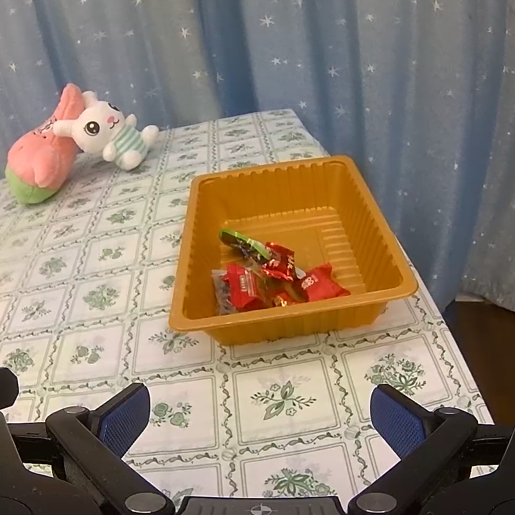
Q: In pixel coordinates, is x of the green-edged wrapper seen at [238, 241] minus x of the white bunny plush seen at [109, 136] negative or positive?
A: Positive
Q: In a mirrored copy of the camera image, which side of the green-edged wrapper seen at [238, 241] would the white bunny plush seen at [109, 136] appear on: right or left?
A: Right
